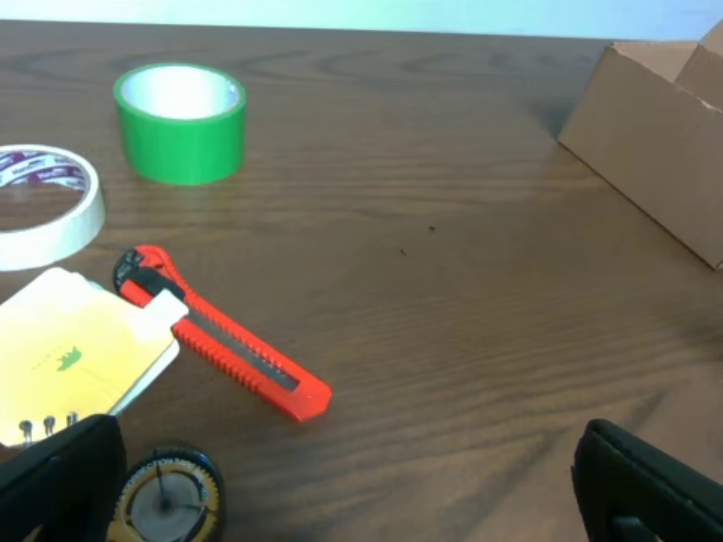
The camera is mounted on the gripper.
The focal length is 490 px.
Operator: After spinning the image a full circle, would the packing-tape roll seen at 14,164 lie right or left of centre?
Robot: Left.
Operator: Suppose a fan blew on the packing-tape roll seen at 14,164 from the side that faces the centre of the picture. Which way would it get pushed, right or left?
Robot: Left.
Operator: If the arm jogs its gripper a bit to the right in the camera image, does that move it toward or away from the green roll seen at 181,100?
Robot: Away from.
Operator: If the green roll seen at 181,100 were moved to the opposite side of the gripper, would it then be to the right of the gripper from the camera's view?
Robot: Yes.
